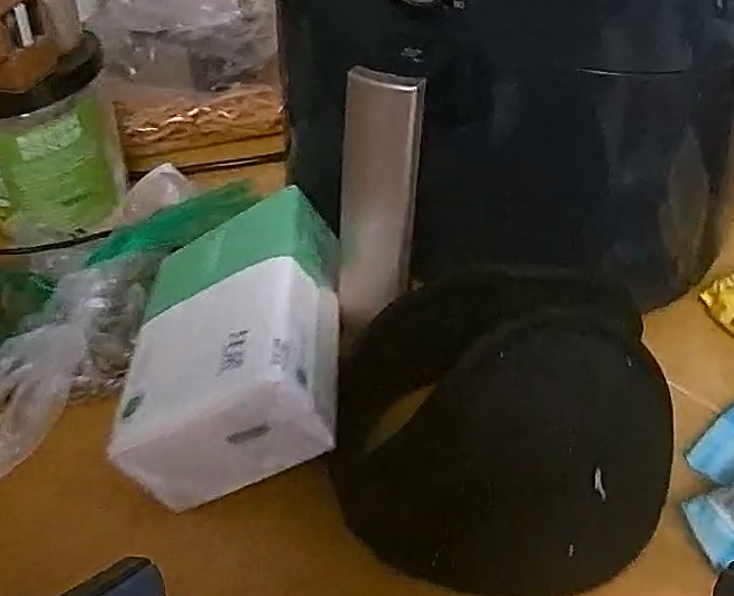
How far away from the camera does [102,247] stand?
447 mm

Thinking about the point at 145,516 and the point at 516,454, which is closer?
the point at 516,454

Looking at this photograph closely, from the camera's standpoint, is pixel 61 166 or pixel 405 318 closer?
pixel 405 318

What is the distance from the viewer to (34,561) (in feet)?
1.123

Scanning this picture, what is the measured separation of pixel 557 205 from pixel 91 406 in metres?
0.249

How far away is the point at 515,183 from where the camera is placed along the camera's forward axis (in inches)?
14.78

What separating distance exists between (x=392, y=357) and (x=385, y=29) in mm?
144

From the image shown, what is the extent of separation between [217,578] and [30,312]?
0.618ft

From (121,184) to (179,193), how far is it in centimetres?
4.2

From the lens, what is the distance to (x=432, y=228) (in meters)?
0.395

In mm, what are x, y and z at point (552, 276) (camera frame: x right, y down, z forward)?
(71, -9, 319)

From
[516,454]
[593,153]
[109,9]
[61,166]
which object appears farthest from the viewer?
[109,9]

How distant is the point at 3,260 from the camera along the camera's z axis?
0.455 metres

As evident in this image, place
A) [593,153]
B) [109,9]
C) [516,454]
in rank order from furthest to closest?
[109,9], [593,153], [516,454]

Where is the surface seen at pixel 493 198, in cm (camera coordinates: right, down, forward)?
(5.7, -4.6, 38.2)

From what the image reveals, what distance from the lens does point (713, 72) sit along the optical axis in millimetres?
354

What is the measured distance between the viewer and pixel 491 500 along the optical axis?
30.3 centimetres

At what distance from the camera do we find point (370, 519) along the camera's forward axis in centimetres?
33.2

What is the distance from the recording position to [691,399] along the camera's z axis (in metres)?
0.393

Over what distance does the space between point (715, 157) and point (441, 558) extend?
0.779 feet

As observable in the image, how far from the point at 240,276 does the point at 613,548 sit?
0.195 m

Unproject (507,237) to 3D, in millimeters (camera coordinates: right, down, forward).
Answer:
(66, -29, 392)

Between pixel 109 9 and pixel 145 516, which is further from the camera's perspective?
pixel 109 9
